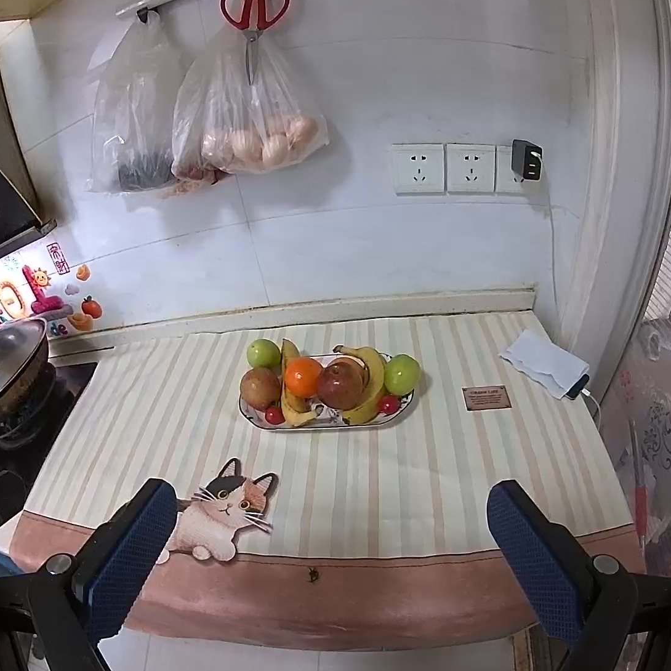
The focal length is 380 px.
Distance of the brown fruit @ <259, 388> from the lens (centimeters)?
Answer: Looks like 57.0 cm.
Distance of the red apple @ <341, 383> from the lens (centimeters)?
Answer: Looks like 51.3 cm.
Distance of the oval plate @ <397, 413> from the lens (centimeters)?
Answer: Looks like 54.4 cm.
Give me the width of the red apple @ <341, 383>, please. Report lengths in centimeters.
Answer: Best guess: 6.3 cm.
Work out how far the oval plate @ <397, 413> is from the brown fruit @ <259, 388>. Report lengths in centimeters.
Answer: Best guess: 21.0 cm.
